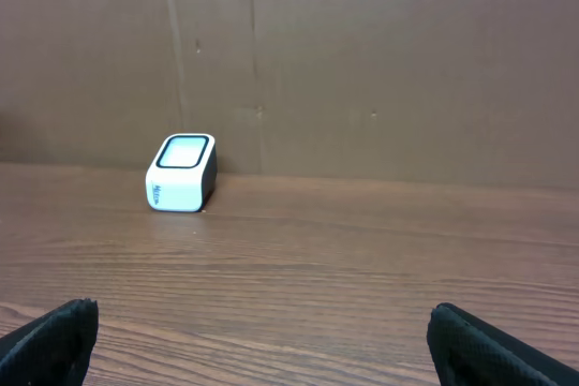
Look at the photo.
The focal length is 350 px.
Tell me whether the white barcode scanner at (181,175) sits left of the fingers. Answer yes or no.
yes
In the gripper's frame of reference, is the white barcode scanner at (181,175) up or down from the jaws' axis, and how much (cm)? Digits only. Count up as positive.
-11.9
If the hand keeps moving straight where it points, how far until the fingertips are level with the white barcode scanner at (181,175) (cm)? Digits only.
40.2
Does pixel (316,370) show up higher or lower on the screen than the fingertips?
lower
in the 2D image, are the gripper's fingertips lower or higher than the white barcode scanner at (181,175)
lower
